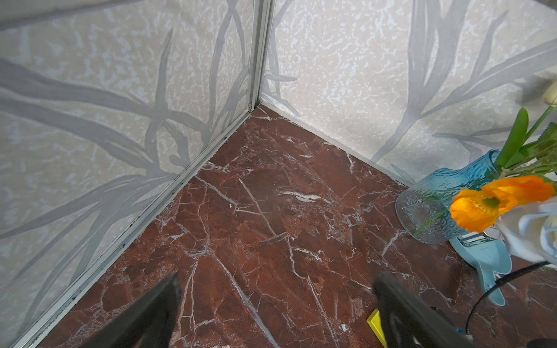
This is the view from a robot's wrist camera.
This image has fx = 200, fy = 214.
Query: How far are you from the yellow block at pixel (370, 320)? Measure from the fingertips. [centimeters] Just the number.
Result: 34.2
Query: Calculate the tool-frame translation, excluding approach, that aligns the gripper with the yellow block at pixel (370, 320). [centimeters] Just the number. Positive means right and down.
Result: [16.0, 27.4]
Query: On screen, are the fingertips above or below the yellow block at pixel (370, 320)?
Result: above
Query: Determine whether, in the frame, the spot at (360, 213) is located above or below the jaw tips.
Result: above
